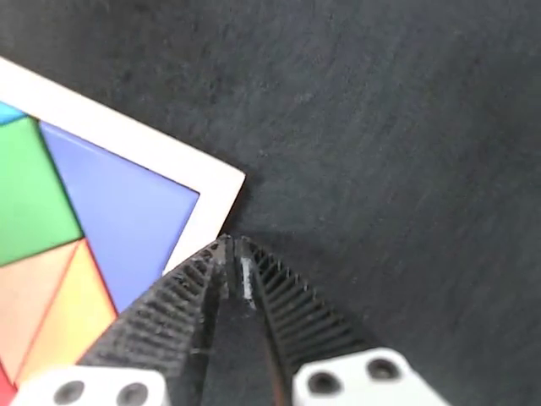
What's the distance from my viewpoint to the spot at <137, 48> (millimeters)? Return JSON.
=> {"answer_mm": 114}
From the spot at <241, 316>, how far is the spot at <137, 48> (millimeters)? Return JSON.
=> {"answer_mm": 91}
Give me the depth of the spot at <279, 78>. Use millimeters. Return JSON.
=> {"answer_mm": 120}
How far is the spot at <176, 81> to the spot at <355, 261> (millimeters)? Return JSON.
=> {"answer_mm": 83}
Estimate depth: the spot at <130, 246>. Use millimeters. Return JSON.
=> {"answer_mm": 122}
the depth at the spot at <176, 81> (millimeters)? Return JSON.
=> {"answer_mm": 117}
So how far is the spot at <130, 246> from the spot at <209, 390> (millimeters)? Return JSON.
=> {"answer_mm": 57}
